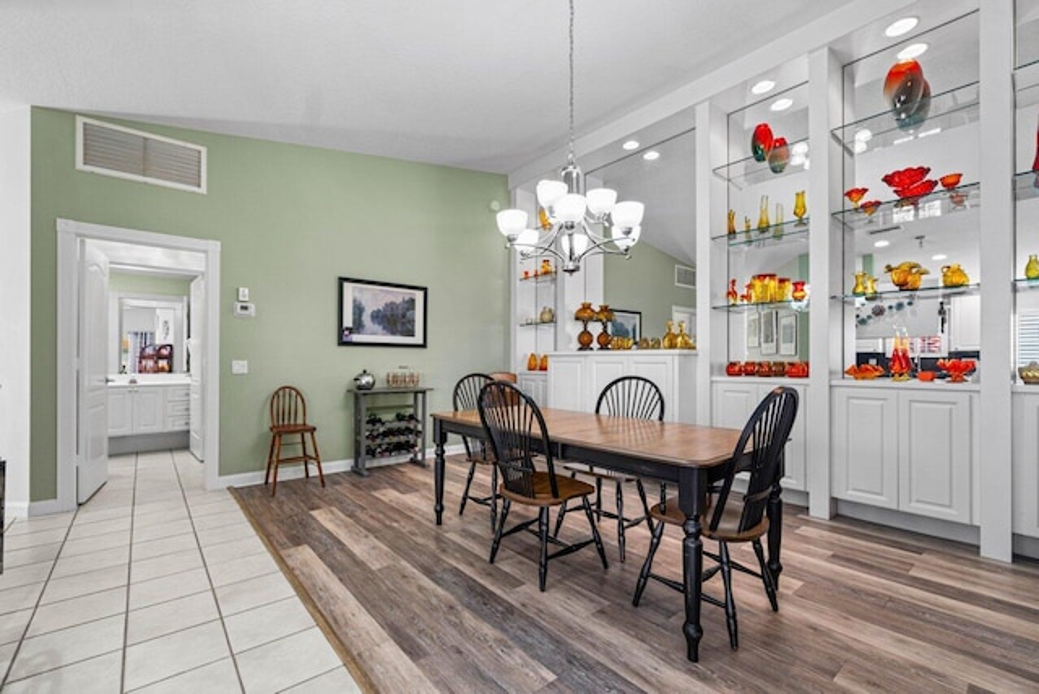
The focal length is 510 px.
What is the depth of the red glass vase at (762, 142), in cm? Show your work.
Edge pixels: (765, 122), (758, 162)
True size ≈ 30.1 cm
Size in the image = sqrt((765 - 758)^2 + (162 - 122)^2) = 41 px
Distance = focal length * true size / size in the image = 510 * 30.1 / 41 = 374.4 cm
